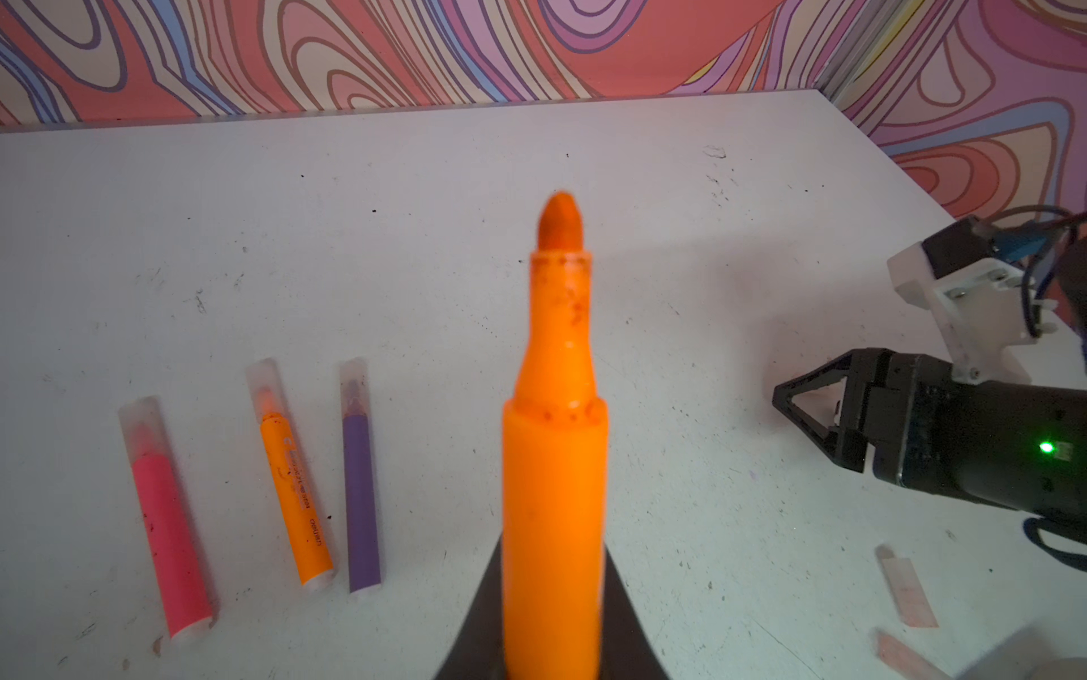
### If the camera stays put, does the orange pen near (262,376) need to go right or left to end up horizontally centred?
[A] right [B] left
[A]

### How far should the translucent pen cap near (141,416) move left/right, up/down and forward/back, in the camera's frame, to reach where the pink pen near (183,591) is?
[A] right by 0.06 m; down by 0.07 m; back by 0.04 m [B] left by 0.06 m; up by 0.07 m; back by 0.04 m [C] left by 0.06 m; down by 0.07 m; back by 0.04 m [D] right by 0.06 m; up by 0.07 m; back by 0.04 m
[A]

